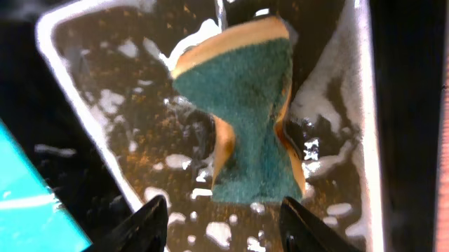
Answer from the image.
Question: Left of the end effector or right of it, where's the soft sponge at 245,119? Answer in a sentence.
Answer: With the gripper as reference, the soft sponge at 245,119 sits to the right.

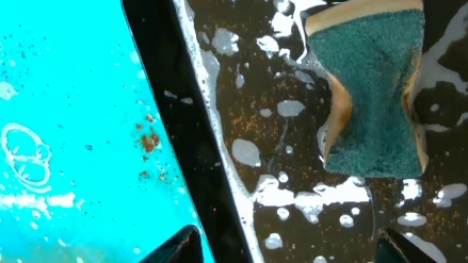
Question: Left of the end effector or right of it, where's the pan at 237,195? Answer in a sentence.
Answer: With the gripper as reference, the pan at 237,195 sits to the left.

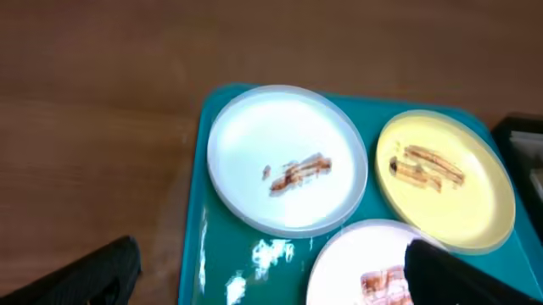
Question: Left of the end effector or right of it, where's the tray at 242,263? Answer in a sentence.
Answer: With the gripper as reference, the tray at 242,263 sits to the left.

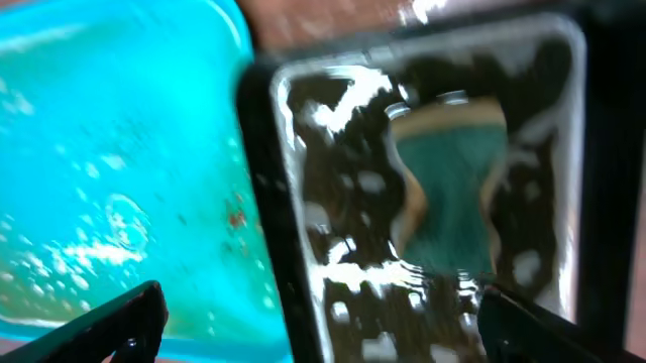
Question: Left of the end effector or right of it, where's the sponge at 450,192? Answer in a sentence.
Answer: With the gripper as reference, the sponge at 450,192 sits to the right.

